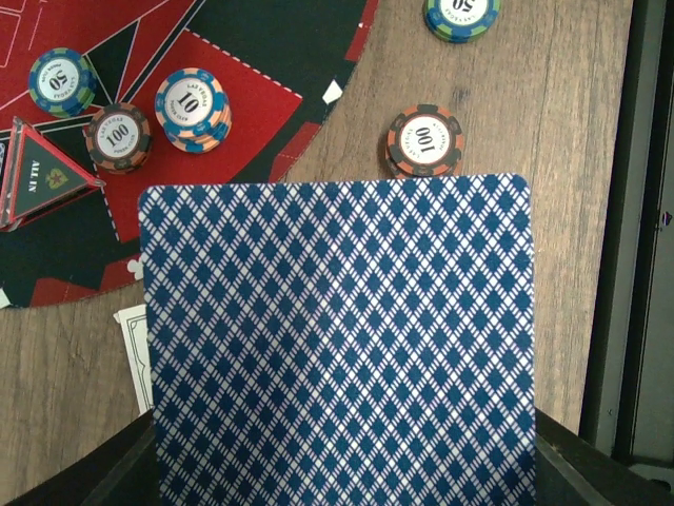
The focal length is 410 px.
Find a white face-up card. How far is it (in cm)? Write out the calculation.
Position in the image: (132, 318)
Edge pixels: (129, 308), (138, 403)
Size in pixels = √((138 − 129)² + (403 − 308)²) = 95 px
True size ≈ 5.2 cm
Distance = focal length × true size / size in pixels = 410 × 5.2 / 95 = 22.4 cm
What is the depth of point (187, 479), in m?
0.066
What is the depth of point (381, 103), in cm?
23.8
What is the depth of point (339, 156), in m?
0.239
